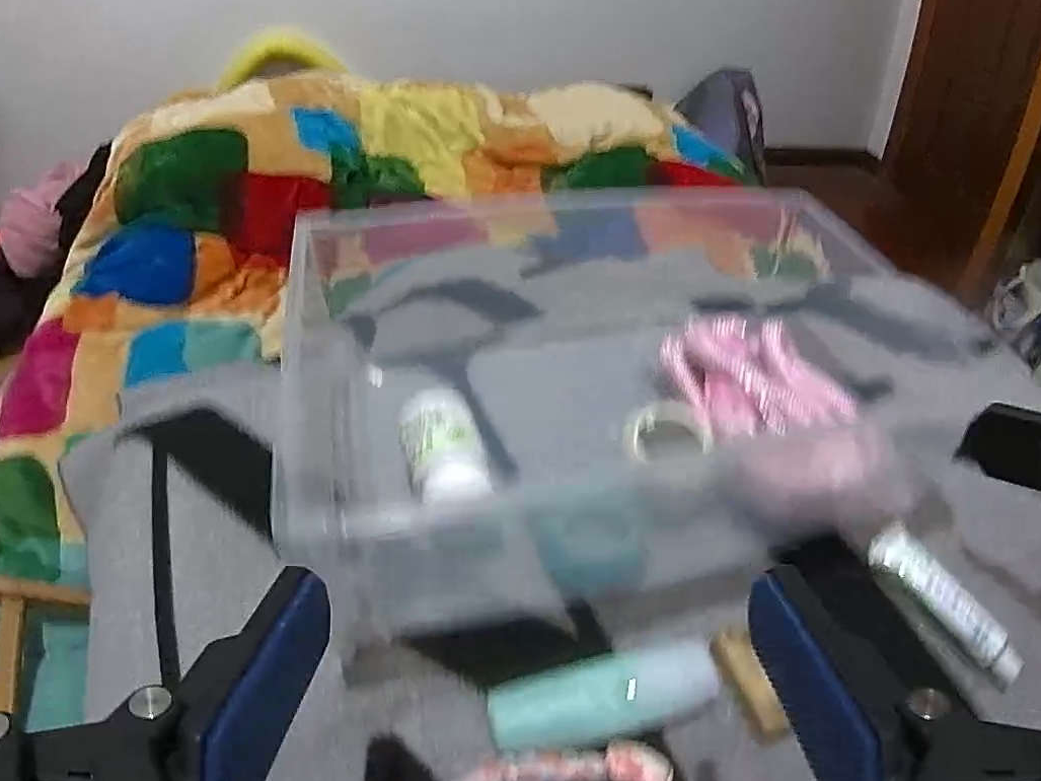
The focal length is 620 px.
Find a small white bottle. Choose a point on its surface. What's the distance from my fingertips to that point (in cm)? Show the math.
Where the fingertips would meet: at (539, 573), depth ≈ 13.1 cm
Small white bottle: at (441, 443), depth ≈ 21.8 cm
Ahead = object depth − fingertip depth = 21.8 − 13.1 = 8.7 cm
Right of the fingertips ≈ -3.5 cm
Down from the fingertips ≈ -2.3 cm
Distance = √(ahead² + right² + down²) = √(8.7² + (-3.5)² + (-2.3)²) = 9.7 cm
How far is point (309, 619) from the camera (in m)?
0.10
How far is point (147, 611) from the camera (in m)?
0.19
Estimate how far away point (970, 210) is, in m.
1.74
